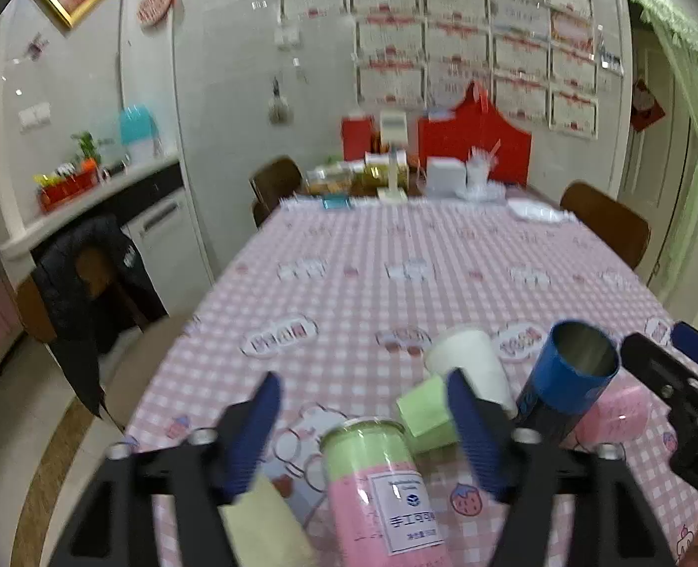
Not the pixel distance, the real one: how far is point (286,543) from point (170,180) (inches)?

roughly 57.1 in

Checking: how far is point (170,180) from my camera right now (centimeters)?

roughly 118.0 cm

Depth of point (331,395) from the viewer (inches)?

roughly 11.4 in

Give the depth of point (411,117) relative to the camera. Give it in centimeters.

roughly 106.9 cm

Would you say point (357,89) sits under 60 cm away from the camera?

no

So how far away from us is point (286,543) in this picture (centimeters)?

roughly 13.3 cm

